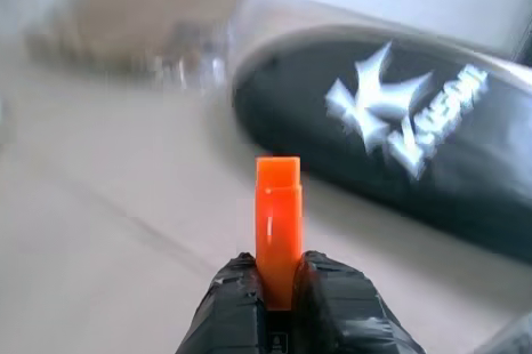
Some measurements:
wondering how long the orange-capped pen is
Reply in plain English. Best guess, 31 mm.
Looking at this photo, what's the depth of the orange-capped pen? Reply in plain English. Its depth is about 91 mm.
